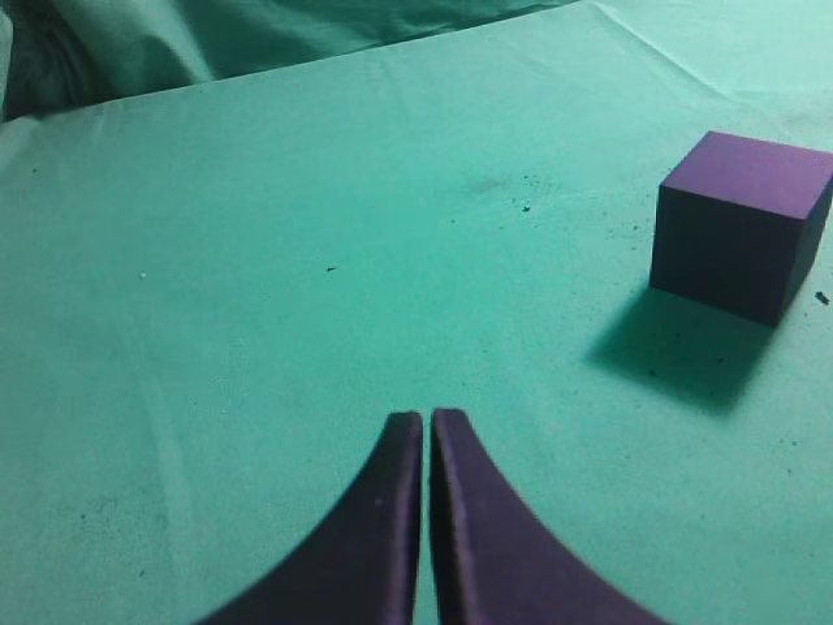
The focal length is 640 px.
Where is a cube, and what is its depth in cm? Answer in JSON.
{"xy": [742, 240], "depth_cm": 28.6}
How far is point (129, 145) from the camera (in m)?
0.58
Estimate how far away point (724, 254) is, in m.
0.29
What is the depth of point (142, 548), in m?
0.27
